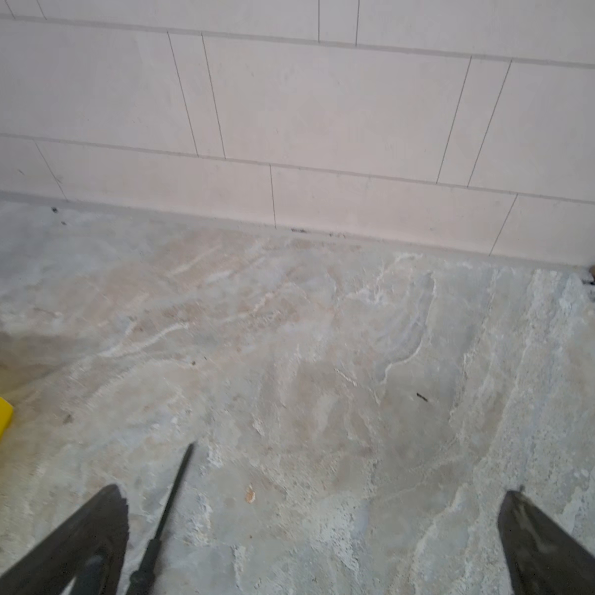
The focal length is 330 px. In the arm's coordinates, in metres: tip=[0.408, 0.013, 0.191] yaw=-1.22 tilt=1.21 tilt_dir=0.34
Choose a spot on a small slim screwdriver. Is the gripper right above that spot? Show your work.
Small slim screwdriver: at (148, 565)
Where the gripper would land: (319, 585)
Gap right in the picture ≈ -0.116 m
Gap up in the picture ≈ 0.011 m
Picture right, in the arm's axes = (cos(yaw), sin(yaw)) = (cos(-1.22), sin(-1.22)) = (0.344, -0.939)
Picture up, in the arm's axes = (-sin(yaw), cos(yaw)) = (0.939, 0.344)
Move = gap right · picture right + gap up · picture up = -0.116 · (0.344, -0.939) + 0.011 · (0.939, 0.344) = (-0.030, 0.113) m
Goal = tip + move = (0.408, 0.013) + (-0.030, 0.113) = (0.378, 0.126) m
Length of the move = √((-0.030)² + 0.113²) = 0.117 m
Lined up (within 0.02 m)? 0.117 ≥ 0.02, so no
